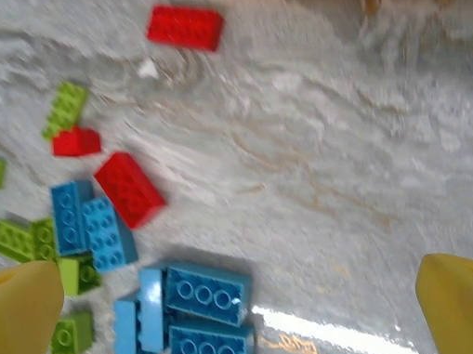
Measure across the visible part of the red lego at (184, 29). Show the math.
Real size ≈ 3.3 cm
Edges: (182, 46), (188, 7)
Size in the image = sqrt((188 - 182)^2 + (46 - 7)^2) = 39 px
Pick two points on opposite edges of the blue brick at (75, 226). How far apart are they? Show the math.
Real size ≈ 6.5 cm
Edges: (70, 182), (78, 253)
Size in the image = sqrt((78 - 70)^2 + (253 - 182)^2) = 71 px
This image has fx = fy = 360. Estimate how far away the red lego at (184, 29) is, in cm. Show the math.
Depth = focal length * real size / size in the image = 360 * 3.3 / 39 = 30.5 cm
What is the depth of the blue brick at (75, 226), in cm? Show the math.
Depth = focal length * real size / size in the image = 360 * 6.5 / 71 = 33.0 cm
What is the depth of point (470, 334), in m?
0.074
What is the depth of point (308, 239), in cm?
27.7
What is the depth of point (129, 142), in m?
0.341
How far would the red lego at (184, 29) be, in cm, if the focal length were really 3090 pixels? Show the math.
Depth = focal length * real size / size in the image = 3090 * 3.3 / 39 = 261.5 cm
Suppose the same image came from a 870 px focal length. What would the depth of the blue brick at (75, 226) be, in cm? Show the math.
Depth = focal length * real size / size in the image = 870 * 6.5 / 71 = 79.6 cm
